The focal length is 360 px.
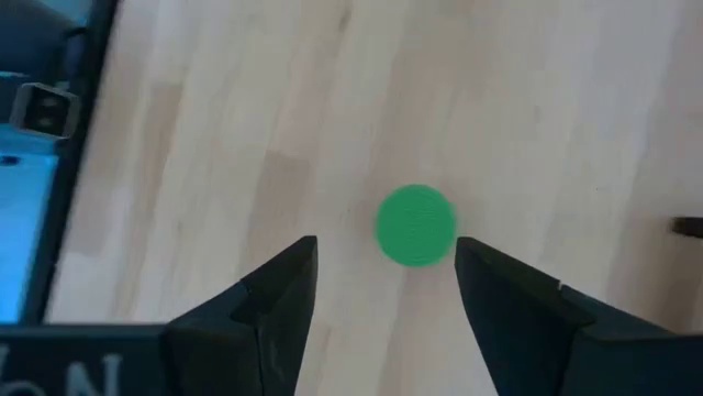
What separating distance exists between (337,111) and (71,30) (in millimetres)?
282

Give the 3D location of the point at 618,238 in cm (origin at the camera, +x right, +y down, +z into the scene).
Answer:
(19.3, 2.9, 25.3)

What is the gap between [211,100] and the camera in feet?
1.06

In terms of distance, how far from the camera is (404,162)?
0.938 ft

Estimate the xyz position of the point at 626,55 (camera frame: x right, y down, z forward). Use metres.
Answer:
(0.202, -0.103, 0.258)

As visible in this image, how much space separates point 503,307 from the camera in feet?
0.26

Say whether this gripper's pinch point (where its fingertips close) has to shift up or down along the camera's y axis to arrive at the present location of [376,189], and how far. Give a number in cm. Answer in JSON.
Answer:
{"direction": "up", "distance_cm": 2.4}

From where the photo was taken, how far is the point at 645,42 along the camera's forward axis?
0.26 metres

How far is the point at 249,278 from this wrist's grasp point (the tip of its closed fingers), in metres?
0.05

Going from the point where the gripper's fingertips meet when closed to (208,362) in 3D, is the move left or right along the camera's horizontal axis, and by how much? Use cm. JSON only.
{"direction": "left", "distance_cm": 2.8}

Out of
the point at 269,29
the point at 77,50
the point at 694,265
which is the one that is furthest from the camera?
the point at 77,50

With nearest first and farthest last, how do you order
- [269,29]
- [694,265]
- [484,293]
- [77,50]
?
[484,293]
[694,265]
[269,29]
[77,50]

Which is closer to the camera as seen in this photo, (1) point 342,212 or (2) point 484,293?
(2) point 484,293

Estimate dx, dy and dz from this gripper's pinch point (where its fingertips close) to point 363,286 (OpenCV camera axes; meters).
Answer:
(0.000, 0.053, 0.179)

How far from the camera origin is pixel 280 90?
1.016 ft

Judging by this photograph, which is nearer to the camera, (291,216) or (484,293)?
(484,293)

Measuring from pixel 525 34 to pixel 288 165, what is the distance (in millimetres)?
214

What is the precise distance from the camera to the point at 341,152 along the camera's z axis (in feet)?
0.97

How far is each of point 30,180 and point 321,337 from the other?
32.8cm

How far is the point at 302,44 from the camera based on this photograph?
30.8cm

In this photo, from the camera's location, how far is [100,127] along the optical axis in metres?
0.35

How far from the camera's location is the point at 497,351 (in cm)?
8.6

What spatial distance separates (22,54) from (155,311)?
0.833 ft

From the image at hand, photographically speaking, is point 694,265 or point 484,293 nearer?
point 484,293

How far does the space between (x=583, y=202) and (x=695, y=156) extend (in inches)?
3.06

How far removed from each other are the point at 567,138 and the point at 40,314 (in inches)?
19.73

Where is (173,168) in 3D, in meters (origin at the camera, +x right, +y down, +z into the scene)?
(-0.162, -0.026, 0.327)
